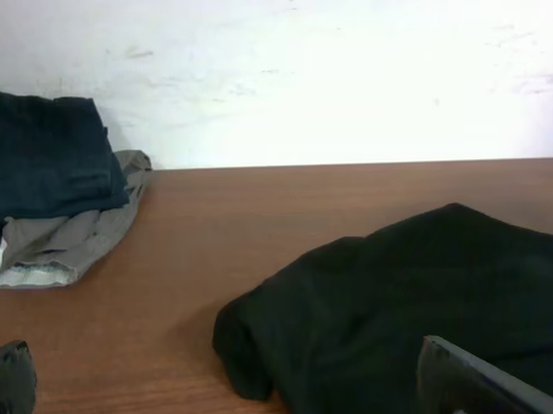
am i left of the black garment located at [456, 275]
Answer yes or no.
yes
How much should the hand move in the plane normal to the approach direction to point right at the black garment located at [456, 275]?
209 millimeters right, 133 millimeters down
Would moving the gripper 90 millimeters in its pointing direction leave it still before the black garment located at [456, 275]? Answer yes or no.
yes
